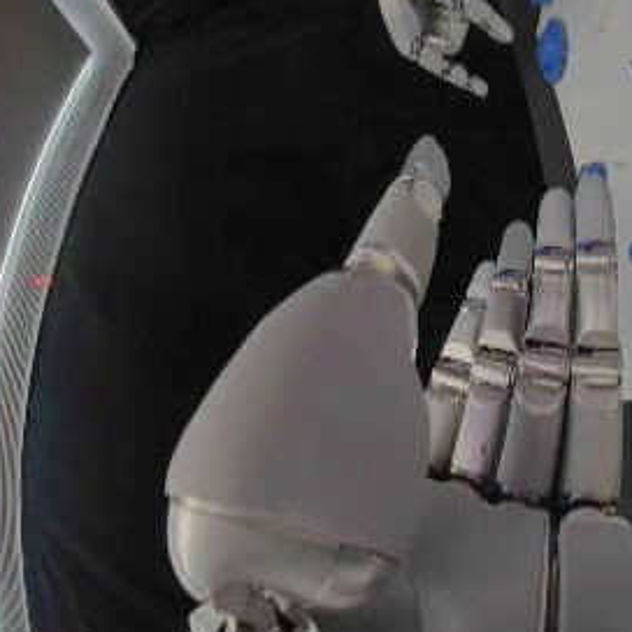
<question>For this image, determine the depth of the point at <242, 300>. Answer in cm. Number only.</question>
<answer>66</answer>
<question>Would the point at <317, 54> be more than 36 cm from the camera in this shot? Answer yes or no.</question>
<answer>yes</answer>
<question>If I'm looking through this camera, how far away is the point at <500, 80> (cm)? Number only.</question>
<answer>59</answer>
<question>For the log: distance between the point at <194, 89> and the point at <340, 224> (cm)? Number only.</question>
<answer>68</answer>
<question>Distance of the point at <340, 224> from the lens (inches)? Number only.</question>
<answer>25</answer>
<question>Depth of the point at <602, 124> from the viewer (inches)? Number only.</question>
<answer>6</answer>
